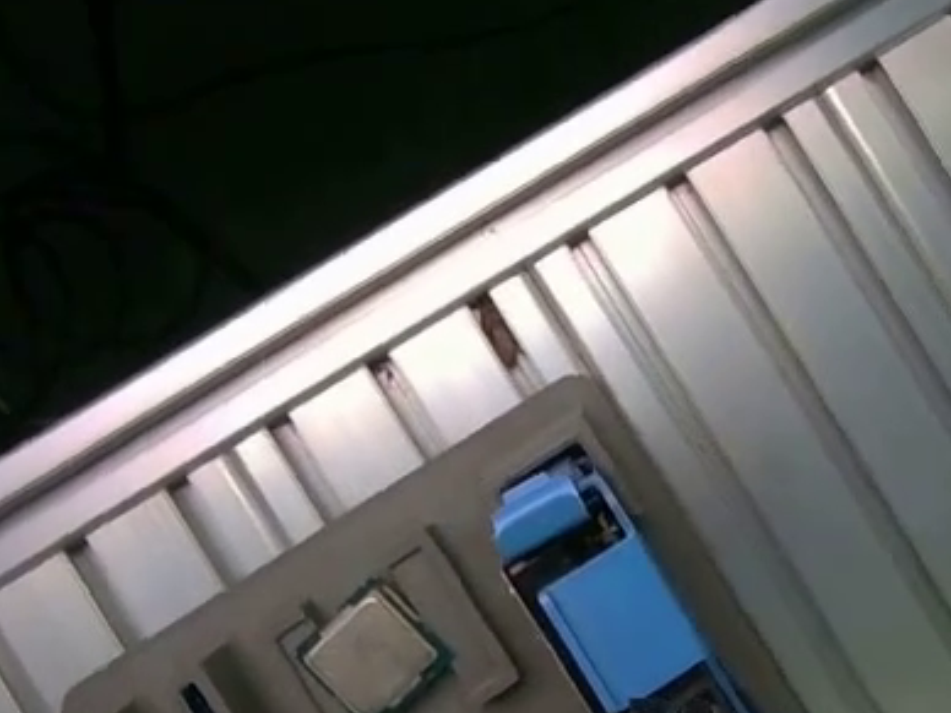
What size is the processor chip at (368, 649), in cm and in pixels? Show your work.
Physical span ≈ 3.6 cm
Edge pixels: (336, 617), (416, 697)
Span in the image = √((416 − 336)² + (697 − 617)²) = 113 px
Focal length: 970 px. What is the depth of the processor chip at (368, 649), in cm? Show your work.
Distance = focal length × physical span ÷ span in the image = 970 × 3.6 ÷ 113 = 30.9 cm
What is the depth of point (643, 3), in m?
1.166
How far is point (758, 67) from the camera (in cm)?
34.5
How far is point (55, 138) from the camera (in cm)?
113.6
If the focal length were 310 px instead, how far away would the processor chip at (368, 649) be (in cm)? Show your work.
Distance = focal length × physical span ÷ span in the image = 310 × 3.6 ÷ 113 = 9.9 cm
